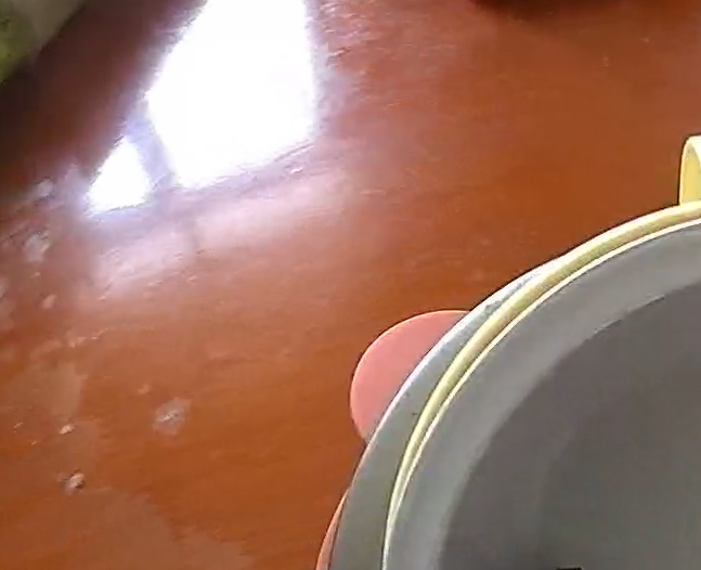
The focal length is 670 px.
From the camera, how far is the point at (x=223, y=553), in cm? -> 16.6 cm
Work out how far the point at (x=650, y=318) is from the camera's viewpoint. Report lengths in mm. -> 79 mm
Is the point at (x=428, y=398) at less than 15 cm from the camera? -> yep
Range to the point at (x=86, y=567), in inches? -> 6.6 in
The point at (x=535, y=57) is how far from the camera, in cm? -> 27.6 cm
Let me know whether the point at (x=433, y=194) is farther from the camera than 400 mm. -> nope
